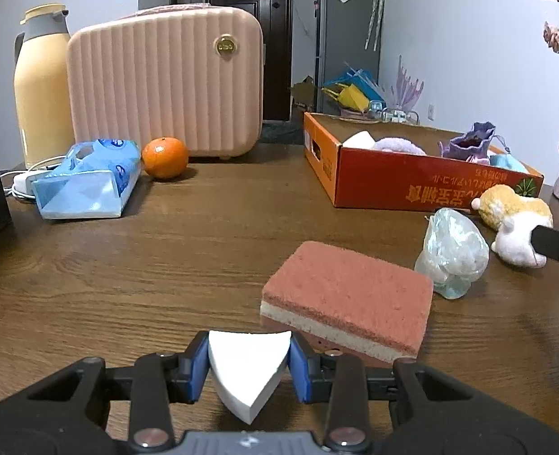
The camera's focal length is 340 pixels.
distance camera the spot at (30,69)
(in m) It's 0.41 meters away.
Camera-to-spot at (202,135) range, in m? Somewhere near 0.48 meters.
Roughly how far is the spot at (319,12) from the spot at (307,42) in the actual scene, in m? Close to 1.74 meters.
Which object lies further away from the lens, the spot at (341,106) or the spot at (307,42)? It's the spot at (307,42).
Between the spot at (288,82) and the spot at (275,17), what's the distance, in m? It's about 0.98 meters.
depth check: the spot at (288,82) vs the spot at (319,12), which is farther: The spot at (288,82) lies farther out.
